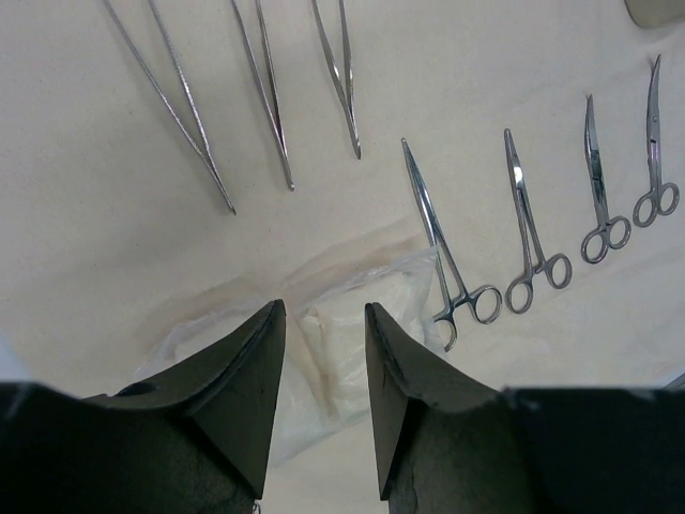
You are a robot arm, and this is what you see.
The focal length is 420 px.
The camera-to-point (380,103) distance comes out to 25.5 centimetres.
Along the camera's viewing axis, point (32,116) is 19.8 centimetres out.
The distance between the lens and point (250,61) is 22.4 centimetres.
